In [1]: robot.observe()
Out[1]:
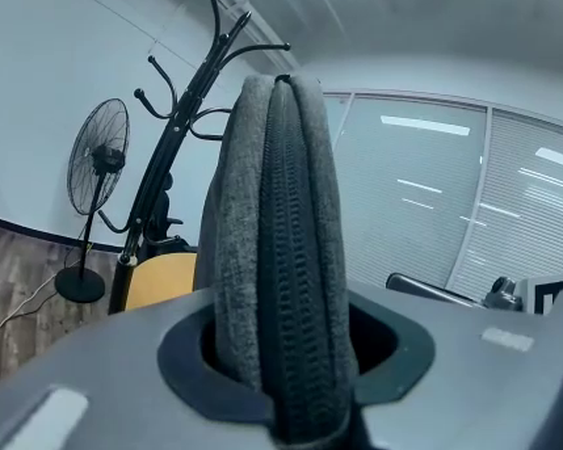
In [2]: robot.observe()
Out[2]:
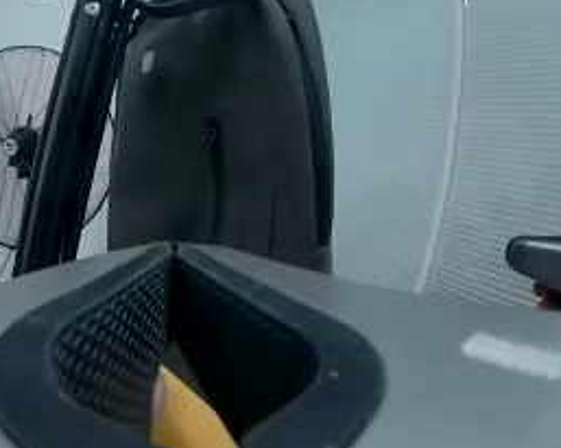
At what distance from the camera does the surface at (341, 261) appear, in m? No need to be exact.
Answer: Approx. 1.58 m
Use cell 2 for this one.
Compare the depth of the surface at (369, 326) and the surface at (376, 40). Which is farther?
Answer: The surface at (376, 40)
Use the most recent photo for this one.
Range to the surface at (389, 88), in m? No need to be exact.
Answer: Approx. 1.34 m
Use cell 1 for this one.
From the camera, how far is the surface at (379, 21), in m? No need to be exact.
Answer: Approx. 1.19 m
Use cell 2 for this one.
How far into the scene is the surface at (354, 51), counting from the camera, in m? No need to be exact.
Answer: Approx. 1.45 m
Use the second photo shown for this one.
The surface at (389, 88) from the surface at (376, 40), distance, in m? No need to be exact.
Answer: Approx. 0.24 m
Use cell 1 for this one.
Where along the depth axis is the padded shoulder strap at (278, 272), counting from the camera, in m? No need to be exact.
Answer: Approx. 0.07 m
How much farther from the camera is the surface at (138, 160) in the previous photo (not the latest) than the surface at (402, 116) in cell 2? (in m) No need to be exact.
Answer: 0.22 m
